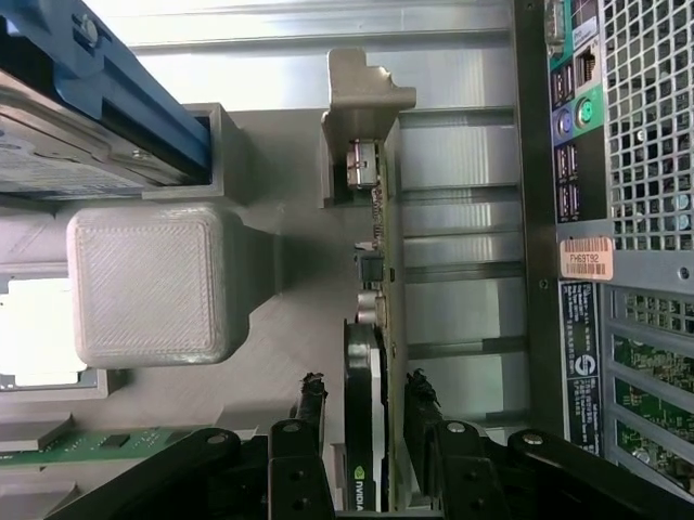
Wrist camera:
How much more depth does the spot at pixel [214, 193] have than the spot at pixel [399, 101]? Roughly 7.9 cm.
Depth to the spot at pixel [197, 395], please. It's roughly 21.3 cm from the lens.
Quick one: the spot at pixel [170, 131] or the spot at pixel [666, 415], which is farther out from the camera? The spot at pixel [666, 415] is the farther one.
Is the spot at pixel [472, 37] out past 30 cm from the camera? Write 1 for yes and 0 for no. 0
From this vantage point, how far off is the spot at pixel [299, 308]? About 21.4 cm from the camera.
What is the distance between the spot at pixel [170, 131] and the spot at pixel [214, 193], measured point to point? About 4.0 cm, straight-line.
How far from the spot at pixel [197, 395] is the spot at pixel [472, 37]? Around 22.9 cm.
